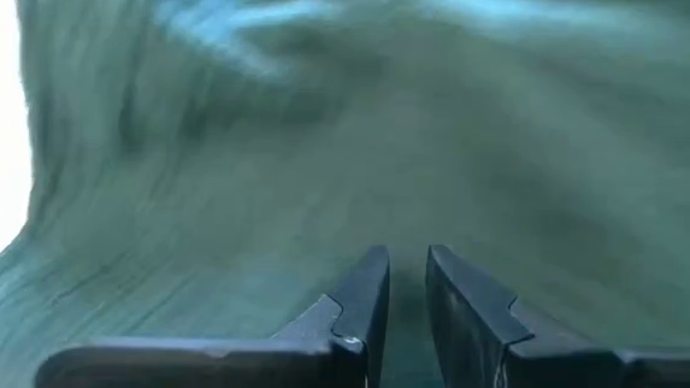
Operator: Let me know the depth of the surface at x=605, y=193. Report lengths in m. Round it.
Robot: 0.11
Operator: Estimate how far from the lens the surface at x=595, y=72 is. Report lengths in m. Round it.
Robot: 0.13
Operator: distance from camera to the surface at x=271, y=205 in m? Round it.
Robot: 0.14
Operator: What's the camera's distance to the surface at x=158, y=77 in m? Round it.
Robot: 0.16
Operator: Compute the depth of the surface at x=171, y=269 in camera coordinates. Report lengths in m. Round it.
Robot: 0.15
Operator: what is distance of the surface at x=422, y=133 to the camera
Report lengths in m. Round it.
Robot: 0.13
